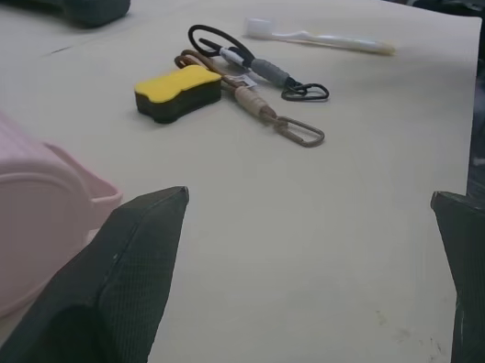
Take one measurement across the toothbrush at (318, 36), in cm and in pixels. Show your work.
Actual span ~ 17.1 cm
Opposite edges: (245, 27), (390, 45)
Span in pixels = sqrt((390 - 245)**2 + (45 - 27)**2) = 146 px
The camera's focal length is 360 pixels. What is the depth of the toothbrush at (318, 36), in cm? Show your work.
Distance from the camera = focal length * actual span / span in pixels = 360 * 17.1 / 146 = 42.2 cm
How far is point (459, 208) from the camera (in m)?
0.088
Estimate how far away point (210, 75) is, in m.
0.276
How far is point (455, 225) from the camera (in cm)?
9.0
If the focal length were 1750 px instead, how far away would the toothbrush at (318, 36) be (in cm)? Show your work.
Distance from the camera = focal length * actual span / span in pixels = 1750 * 17.1 / 146 = 205.0 cm
